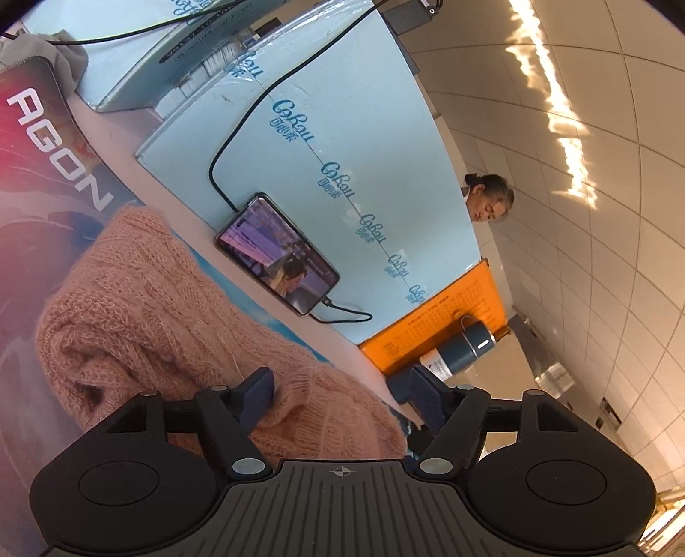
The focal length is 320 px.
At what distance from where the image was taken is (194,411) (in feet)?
0.275

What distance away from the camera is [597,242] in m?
2.241

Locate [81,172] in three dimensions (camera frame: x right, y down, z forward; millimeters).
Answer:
(-188, -88, 159)

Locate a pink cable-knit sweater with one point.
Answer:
(171,317)

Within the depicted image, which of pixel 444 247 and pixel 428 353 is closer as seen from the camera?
pixel 444 247

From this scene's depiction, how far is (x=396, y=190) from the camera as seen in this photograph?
37.2 cm

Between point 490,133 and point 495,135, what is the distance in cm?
8.5

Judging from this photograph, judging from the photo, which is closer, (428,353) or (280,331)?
(280,331)

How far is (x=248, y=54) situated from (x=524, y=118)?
9.519 ft

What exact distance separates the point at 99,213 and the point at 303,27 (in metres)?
0.231

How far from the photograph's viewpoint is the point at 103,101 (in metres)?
0.199

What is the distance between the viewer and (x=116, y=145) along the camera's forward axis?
22.0cm

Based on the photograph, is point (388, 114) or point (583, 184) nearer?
point (388, 114)

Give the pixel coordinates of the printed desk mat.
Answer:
(52, 172)

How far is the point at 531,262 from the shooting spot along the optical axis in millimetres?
4019

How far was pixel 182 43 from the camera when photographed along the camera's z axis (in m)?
0.215

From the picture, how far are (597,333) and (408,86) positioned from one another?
4201 mm

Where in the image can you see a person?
(490, 202)

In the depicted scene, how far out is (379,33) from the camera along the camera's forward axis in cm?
23.2

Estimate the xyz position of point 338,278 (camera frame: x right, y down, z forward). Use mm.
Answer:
(-7, -22, 416)
